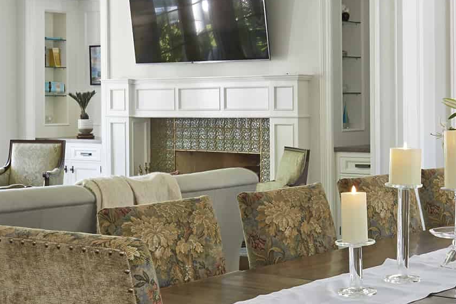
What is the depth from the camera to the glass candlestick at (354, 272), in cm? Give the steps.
Opposite edges: (356, 243), (356, 296)
Actual size parallel to the image plane ≈ 13.9 cm
Size in the image = 296 − 243 = 53 px
Focal length ≈ 930 px
Distance = focal length × actual size / size in the image = 930 × 13.9 / 53 = 243.9 cm
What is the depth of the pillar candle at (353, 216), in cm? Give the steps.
Opposite edges: (354, 188), (358, 245)
Actual size parallel to the image plane ≈ 14.0 cm
Size in the image = √((358 − 354)² + (245 − 188)²) = 57 px
Distance = focal length × actual size / size in the image = 930 × 14.0 / 57 = 228.4 cm
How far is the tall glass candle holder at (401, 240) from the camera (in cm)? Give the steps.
Opposite edges: (402, 184), (402, 283)
Actual size parallel to the image plane ≈ 28.3 cm
Size in the image = 283 − 184 = 99 px
Distance = focal length × actual size / size in the image = 930 × 28.3 / 99 = 265.8 cm
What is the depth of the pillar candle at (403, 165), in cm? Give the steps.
Opposite edges: (405, 147), (405, 187)
Actual size parallel to the image plane ≈ 11.1 cm
Size in the image = 187 − 147 = 40 px
Distance = focal length × actual size / size in the image = 930 × 11.1 / 40 = 258.1 cm
